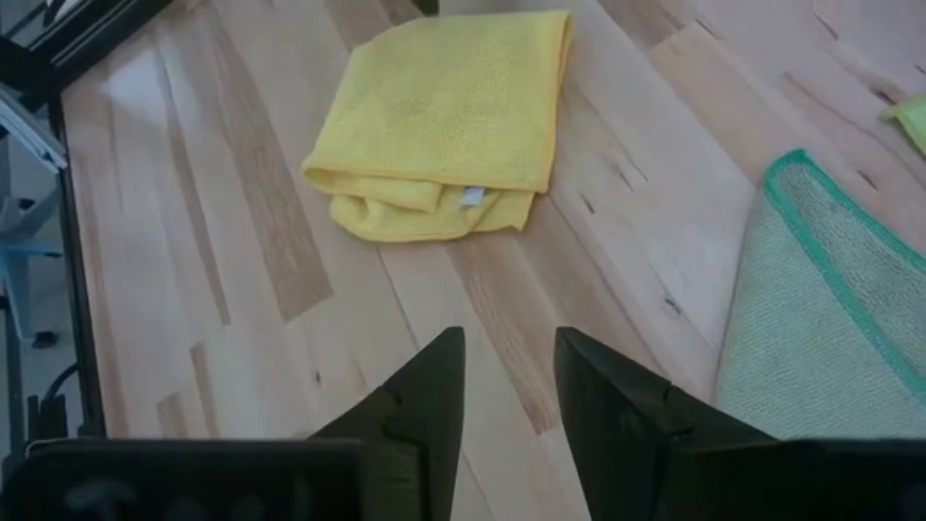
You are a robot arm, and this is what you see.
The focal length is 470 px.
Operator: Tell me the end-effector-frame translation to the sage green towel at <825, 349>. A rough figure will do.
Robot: 17 centimeters right / 7 centimeters down / 11 centimeters forward.
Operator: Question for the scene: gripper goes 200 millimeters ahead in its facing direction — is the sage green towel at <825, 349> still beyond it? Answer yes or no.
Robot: No.
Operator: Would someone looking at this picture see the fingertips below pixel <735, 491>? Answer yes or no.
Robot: No.
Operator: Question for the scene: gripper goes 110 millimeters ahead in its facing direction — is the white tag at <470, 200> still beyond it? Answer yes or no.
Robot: Yes.
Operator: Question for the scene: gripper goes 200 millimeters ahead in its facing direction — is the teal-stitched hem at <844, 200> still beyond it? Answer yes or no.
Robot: No.
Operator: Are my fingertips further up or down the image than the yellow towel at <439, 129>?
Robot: Down.
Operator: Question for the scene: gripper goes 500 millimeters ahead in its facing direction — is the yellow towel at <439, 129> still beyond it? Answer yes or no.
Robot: No.
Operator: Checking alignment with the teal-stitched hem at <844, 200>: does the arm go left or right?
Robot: Right.
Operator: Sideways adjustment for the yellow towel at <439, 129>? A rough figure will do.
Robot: 3 centimeters left.
